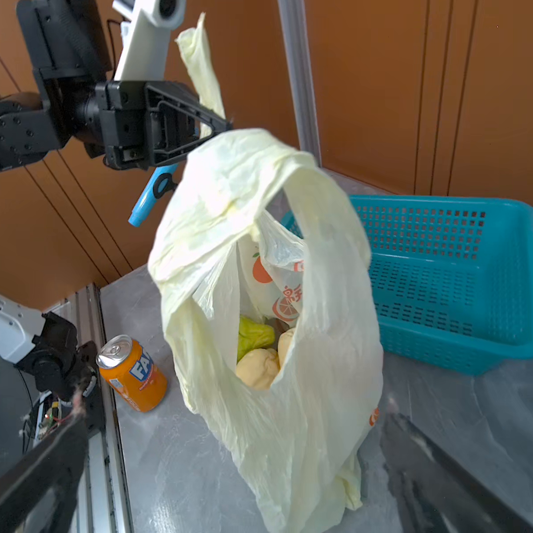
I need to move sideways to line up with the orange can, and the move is 0.152 m to the left.
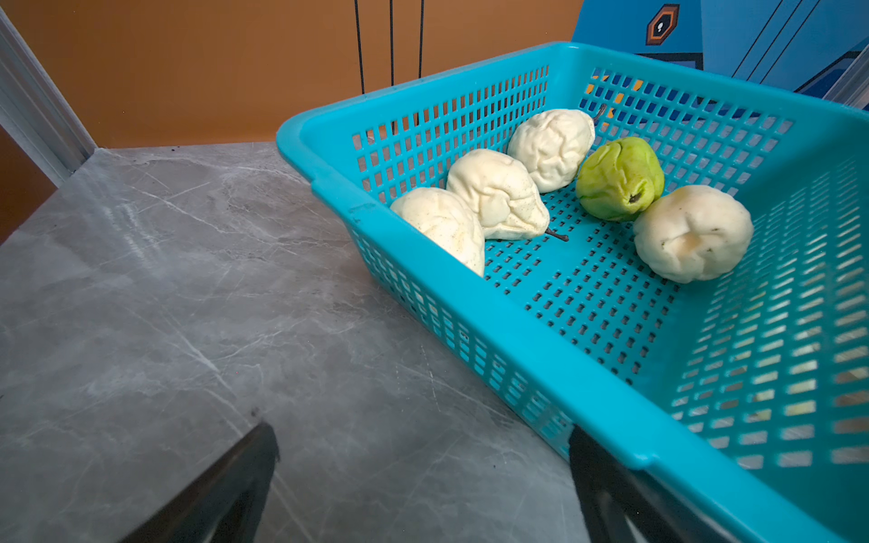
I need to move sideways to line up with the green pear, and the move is 0.153 m to the right.
